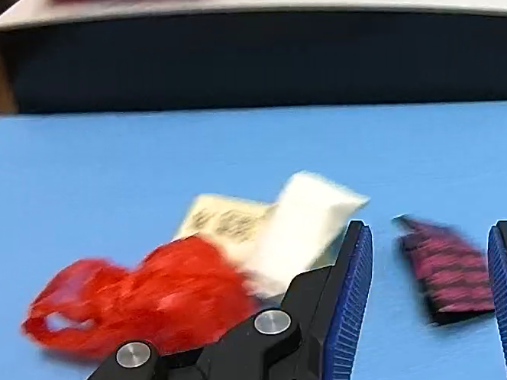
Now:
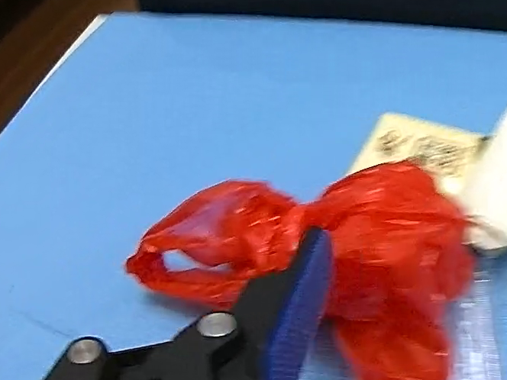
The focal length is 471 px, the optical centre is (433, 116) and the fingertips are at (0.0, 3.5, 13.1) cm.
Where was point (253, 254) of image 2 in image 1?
[101, 312]
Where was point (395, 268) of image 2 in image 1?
[174, 317]
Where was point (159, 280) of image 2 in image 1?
[46, 337]
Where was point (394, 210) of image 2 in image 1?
[177, 273]
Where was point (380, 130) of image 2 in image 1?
[195, 210]
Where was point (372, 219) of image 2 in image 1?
[161, 280]
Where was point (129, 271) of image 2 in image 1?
[25, 332]
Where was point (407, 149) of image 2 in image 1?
[213, 223]
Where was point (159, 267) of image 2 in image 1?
[44, 328]
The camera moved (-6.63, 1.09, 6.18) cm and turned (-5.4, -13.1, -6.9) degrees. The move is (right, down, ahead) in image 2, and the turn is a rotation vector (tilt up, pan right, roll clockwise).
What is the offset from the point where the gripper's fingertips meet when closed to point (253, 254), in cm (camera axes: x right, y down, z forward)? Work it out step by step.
Same point in image 1: (101, 312)
Lens distortion: too large to triangulate
Depth by eye ≈ 16.7 cm
Right of the camera ≈ -7.0 cm
Down from the camera ≈ 5.3 cm
Offset = (right, down, depth) − fingertips = (-7.0, 5.3, 16.7) − (0.0, 3.5, 13.1) = (-7.0, 1.8, 3.6) cm
Would the fingertips close on that exact spot? no
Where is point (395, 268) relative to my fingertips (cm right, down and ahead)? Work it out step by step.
Same point in image 1: (174, 317)
Lens distortion: too large to triangulate
Depth by eye ≈ 14.0 cm
Right of the camera ≈ -1.2 cm
Down from the camera ≈ 4.7 cm
Offset = (right, down, depth) − fingertips = (-1.2, 4.7, 14.0) − (0.0, 3.5, 13.1) = (-1.2, 1.2, 0.9) cm
Would the fingertips close on that exact spot? maybe
